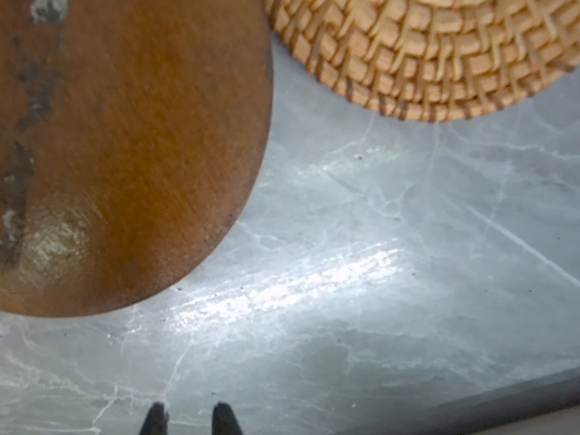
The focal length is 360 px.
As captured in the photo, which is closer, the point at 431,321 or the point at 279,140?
the point at 279,140

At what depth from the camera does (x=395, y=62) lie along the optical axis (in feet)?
0.323

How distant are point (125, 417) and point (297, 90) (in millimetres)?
122

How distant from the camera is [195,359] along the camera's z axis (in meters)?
0.124

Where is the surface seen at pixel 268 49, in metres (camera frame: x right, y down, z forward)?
(-0.006, -0.035, 0.082)

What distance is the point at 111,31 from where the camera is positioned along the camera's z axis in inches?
2.75

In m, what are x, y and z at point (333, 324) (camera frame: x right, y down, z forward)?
(0.013, 0.035, 0.135)

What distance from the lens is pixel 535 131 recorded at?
126mm

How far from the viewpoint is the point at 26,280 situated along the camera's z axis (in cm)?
8.3

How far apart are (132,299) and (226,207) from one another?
0.037 metres

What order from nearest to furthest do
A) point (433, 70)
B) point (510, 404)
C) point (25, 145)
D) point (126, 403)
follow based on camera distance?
point (25, 145)
point (433, 70)
point (126, 403)
point (510, 404)

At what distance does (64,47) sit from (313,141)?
6.7cm

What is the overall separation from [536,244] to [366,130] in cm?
7.3

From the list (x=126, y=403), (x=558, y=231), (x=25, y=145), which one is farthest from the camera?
(x=558, y=231)

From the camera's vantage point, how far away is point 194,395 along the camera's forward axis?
0.429ft

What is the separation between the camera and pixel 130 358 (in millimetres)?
116

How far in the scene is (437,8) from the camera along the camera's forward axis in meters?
0.098

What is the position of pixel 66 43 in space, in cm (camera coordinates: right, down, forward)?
(-4.7, -3.5, 6.8)

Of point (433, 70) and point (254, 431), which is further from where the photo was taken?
point (254, 431)

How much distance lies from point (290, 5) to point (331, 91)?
0.024 m

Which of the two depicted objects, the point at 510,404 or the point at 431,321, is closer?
the point at 431,321

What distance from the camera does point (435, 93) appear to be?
105mm

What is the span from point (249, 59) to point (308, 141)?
30 millimetres
